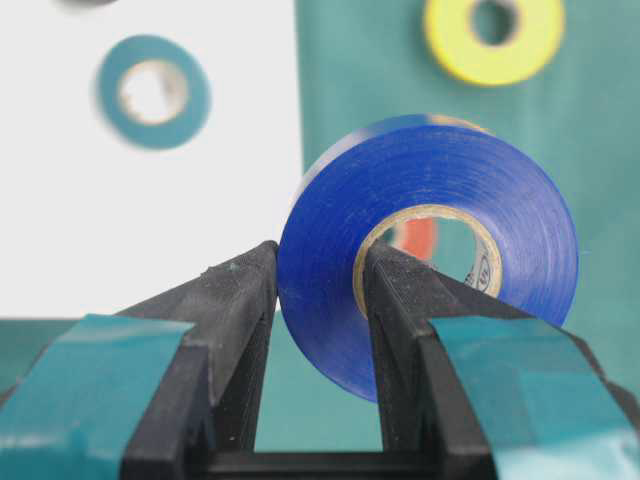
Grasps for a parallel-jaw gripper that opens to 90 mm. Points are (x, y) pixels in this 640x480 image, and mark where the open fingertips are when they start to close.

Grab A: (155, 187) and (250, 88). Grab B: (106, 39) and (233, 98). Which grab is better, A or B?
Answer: B

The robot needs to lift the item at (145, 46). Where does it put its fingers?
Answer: [[135, 162], [181, 26]]

